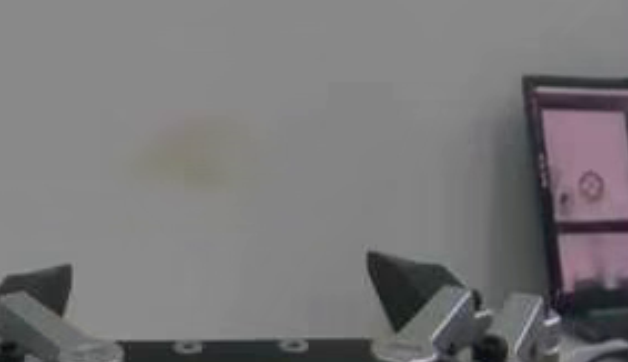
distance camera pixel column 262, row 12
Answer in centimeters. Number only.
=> 69.9
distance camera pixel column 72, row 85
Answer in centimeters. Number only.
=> 64.1
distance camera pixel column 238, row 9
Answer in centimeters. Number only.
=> 69.0
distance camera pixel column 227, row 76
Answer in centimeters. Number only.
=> 69.3
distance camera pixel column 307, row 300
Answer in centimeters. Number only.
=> 74.7
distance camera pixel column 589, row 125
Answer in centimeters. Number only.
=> 81.0
